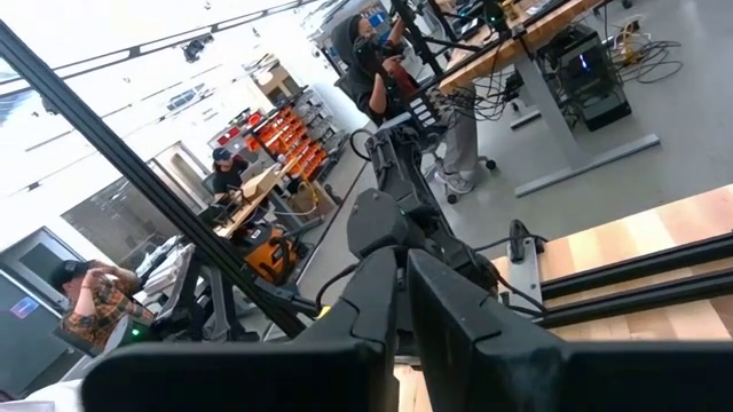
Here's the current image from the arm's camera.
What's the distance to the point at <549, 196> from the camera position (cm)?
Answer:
Maybe 194 cm.
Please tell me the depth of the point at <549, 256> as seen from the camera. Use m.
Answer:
It's 0.64 m away.
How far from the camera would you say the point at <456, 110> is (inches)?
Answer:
About 86 in from the camera.
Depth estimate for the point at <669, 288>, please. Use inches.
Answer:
I'd estimate 18 in.
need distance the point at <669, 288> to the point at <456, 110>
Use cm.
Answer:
approx 186 cm
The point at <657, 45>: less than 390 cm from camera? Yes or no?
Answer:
yes
